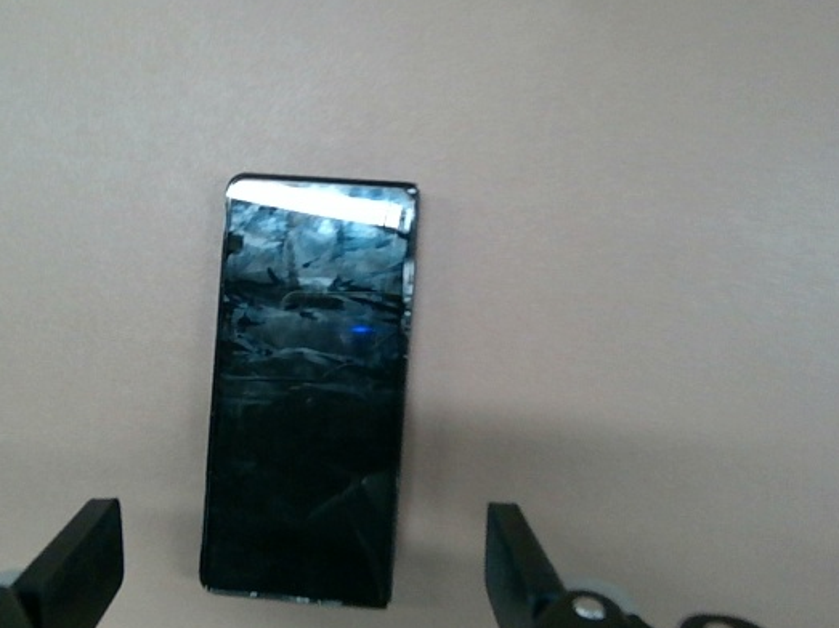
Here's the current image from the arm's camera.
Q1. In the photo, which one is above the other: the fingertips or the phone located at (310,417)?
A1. The phone located at (310,417)

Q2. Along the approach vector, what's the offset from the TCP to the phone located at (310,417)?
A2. Around 6.2 cm

